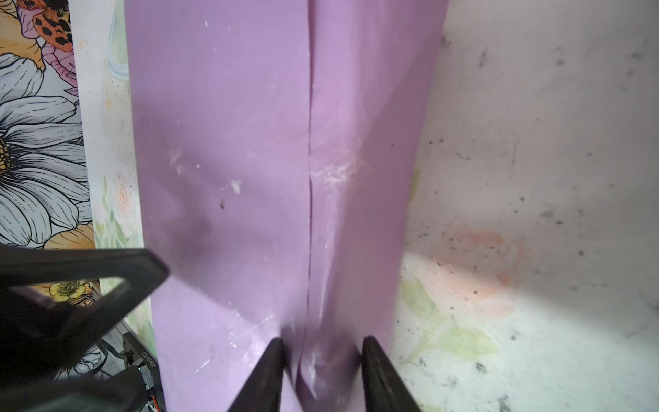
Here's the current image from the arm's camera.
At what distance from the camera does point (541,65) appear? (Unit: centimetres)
Point (541,65) sits 10 centimetres from the camera.
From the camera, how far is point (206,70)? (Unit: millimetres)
The depth of point (206,70) is 91 millimetres.
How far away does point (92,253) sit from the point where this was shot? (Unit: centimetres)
Point (92,253) appears at a camera distance of 9 centimetres.
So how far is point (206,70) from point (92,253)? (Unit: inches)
The distance of point (206,70) from point (92,253) is about 3 inches.
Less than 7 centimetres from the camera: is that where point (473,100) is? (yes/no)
no
